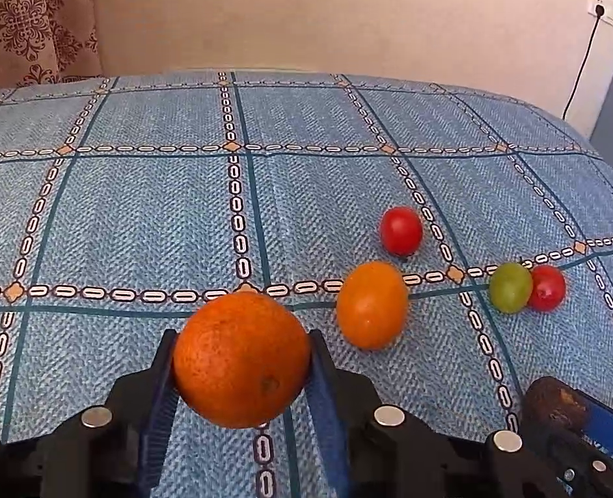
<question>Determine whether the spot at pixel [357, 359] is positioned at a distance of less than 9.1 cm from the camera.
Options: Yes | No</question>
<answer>No</answer>
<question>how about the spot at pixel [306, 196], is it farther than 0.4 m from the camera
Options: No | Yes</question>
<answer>No</answer>
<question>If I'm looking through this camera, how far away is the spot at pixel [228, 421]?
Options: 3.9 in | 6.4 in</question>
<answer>3.9 in</answer>
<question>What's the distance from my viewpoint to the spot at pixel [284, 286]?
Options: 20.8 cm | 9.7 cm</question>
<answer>20.8 cm</answer>
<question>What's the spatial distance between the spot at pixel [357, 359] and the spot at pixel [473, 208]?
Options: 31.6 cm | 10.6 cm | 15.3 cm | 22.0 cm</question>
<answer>15.3 cm</answer>
